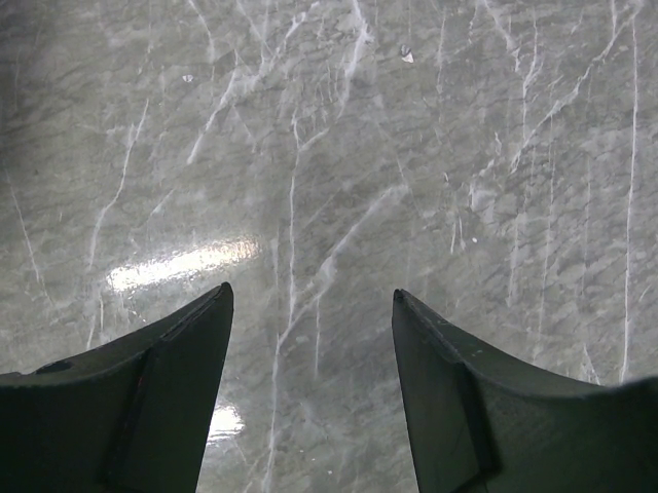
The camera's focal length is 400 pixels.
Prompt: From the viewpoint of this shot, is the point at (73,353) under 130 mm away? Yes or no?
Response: no

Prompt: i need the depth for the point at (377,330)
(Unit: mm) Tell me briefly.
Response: I'd say 306 mm.

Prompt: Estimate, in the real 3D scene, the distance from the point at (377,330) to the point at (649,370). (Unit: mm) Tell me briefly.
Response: roughly 235 mm

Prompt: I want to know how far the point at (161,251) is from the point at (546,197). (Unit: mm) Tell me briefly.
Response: Just about 309 mm.

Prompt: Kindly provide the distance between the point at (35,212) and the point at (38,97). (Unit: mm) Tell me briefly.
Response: They're about 85 mm apart.

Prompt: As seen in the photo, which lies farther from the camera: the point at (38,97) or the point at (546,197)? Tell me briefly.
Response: The point at (546,197), it's more distant.

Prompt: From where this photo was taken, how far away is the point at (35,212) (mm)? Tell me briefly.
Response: Roughly 282 mm from the viewpoint.

